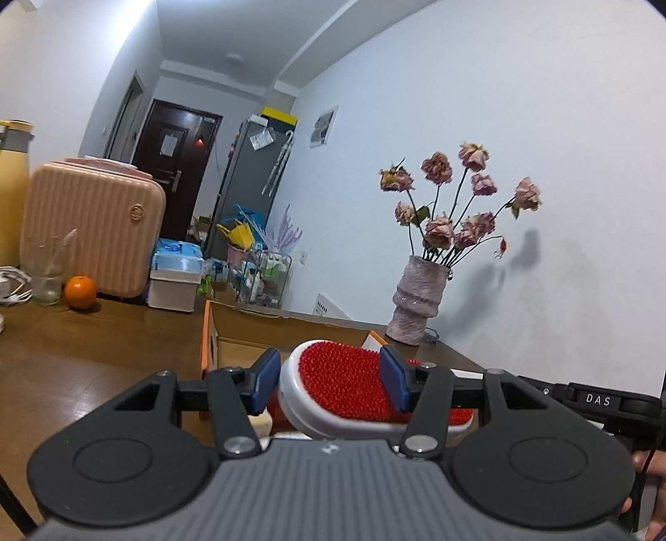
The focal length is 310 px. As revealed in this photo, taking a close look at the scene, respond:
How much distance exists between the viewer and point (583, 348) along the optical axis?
0.560 meters

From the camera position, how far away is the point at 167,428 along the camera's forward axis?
0.193ft

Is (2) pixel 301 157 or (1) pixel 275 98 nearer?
(2) pixel 301 157

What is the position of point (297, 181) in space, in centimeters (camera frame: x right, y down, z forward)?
(-29.7, -83.7, 261.7)

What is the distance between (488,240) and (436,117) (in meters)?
0.660

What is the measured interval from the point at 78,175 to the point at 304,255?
1779 mm

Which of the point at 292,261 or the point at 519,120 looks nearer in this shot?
the point at 519,120

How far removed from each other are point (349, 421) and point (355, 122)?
2.070 meters

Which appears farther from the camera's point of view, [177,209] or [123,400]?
[177,209]

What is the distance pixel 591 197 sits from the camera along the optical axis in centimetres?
58.4

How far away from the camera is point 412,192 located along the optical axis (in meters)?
1.274

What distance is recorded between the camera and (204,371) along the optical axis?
0.980 ft

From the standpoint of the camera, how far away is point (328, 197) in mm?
2007

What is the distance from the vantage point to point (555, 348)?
2.065ft

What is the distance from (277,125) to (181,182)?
2.071 m

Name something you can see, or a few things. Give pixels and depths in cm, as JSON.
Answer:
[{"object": "cardboard box", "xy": [287, 329], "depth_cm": 55.7}, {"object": "lint brush", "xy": [346, 385], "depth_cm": 12.9}]

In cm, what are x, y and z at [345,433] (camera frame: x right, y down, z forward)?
(0.6, 6.4, 11.6)

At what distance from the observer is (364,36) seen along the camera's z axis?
193.4cm
